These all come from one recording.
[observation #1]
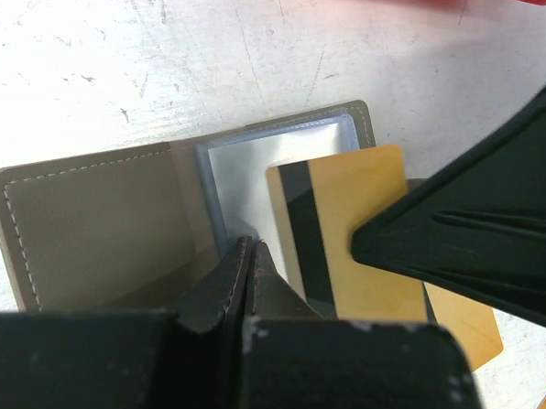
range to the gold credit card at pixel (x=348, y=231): 0.141 meters
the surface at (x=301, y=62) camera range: 0.158 meters
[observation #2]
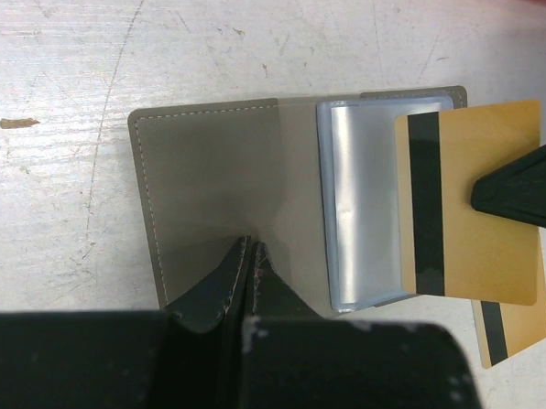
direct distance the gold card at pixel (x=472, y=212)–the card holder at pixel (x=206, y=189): 0.113 meters
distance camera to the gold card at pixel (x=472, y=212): 0.155 meters
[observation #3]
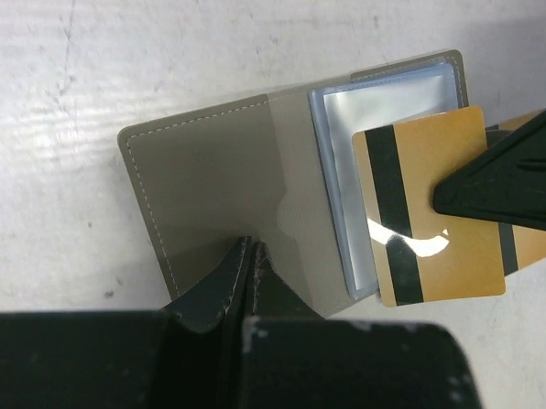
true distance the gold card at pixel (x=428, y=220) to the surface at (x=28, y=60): 0.169 meters
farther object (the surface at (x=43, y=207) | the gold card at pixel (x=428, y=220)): The gold card at pixel (x=428, y=220)
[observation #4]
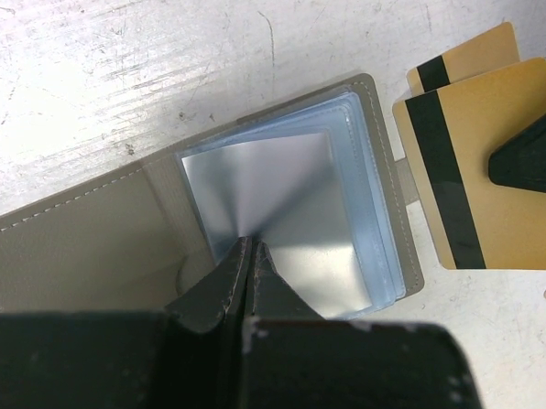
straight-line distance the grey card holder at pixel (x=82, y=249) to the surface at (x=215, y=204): 0.055 meters
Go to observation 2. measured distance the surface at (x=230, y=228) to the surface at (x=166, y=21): 0.086 meters
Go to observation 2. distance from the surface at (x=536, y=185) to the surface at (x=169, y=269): 0.146 meters
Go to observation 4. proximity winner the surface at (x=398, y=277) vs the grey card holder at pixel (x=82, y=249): The grey card holder at pixel (x=82, y=249)
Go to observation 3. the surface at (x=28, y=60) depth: 0.122 meters
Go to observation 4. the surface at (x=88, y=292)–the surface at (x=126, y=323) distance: 0.128 meters
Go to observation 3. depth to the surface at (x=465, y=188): 0.149 meters
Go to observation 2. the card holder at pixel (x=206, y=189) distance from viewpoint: 0.149 meters
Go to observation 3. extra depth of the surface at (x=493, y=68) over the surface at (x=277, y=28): 0.037 meters
